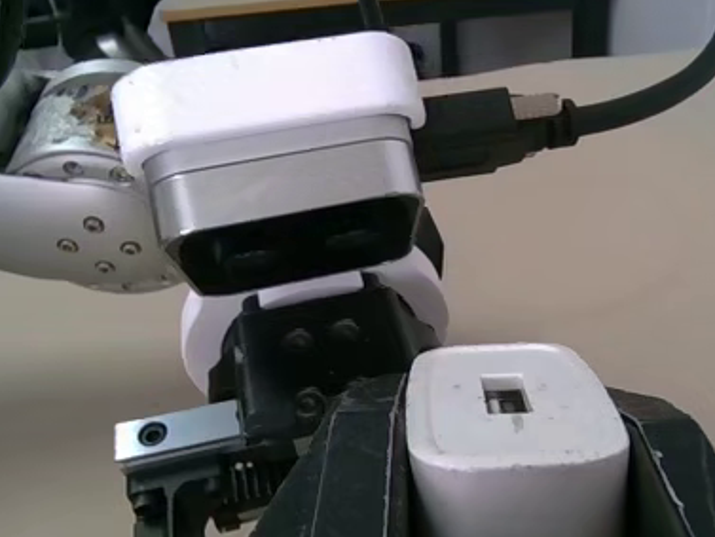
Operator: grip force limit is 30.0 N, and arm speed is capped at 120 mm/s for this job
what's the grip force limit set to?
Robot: 30.0 N
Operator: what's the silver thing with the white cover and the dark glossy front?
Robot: it looks like a camera or depth sensor mounted on a robot arm.
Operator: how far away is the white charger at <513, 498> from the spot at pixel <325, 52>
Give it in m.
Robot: 0.077 meters
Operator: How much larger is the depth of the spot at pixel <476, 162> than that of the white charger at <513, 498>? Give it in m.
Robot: 0.076 meters
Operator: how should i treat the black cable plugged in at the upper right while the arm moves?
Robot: leave it some slack and don't let it snag or get yanked out of its plug.
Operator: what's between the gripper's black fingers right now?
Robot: a white, rounded block-like object with a small square hole
